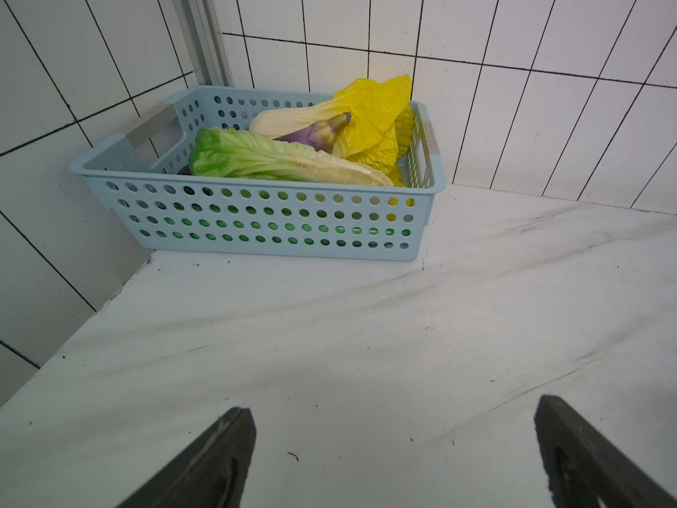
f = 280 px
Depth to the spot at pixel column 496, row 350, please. 209 millimetres
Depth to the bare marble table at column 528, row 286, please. 251 millimetres
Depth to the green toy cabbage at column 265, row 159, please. 247 millimetres
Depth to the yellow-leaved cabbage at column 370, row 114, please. 327 millimetres
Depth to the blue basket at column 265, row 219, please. 256 millimetres
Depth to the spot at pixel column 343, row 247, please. 268 millimetres
